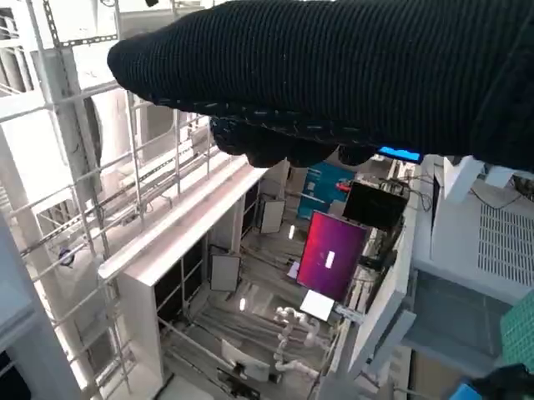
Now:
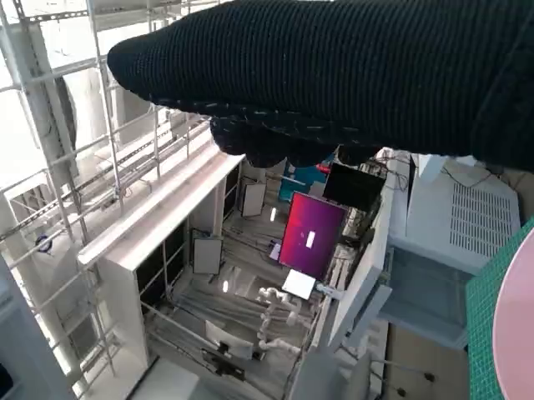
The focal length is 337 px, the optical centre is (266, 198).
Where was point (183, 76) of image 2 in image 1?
on the gripper
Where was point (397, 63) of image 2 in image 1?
on the gripper
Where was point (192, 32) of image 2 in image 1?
on the gripper
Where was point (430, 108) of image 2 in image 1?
on the gripper
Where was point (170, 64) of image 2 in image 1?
on the gripper
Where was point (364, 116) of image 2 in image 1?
on the gripper
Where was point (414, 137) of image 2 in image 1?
on the gripper
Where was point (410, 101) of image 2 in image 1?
on the gripper
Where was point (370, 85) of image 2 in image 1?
on the gripper
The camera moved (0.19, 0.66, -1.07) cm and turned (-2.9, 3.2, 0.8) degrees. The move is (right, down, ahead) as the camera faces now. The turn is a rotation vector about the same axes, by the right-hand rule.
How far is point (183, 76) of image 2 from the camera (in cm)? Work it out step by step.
In image 1: it moves with the camera, so can't triangulate
Estimated depth ≈ 7.4 cm
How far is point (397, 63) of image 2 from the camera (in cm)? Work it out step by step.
In image 1: it moves with the camera, so can't triangulate
Estimated depth ≈ 5.8 cm
